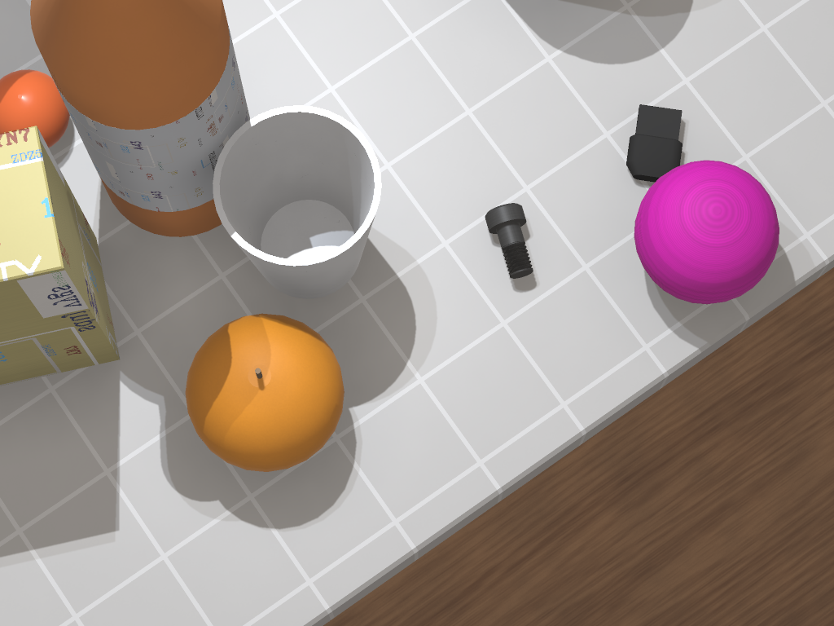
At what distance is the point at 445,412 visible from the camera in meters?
0.94

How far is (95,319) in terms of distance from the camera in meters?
0.88

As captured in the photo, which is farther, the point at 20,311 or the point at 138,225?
the point at 138,225

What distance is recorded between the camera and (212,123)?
852mm

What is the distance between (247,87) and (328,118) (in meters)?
0.12

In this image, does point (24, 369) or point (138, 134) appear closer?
point (138, 134)

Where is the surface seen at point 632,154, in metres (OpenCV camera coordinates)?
(0.104, -0.076, 0.966)

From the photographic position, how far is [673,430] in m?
1.68

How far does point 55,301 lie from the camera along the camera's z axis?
0.84 meters

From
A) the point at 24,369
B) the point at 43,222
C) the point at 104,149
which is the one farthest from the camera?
the point at 24,369

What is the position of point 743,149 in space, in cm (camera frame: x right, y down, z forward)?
(15.9, -8.0, 97.7)

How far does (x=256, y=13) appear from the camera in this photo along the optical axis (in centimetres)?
99.6

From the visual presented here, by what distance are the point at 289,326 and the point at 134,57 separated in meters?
0.17

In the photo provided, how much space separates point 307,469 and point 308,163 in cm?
14.2

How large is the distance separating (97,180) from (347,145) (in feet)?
0.48

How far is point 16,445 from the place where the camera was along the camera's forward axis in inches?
37.01

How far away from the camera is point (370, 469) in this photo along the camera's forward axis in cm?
93.7
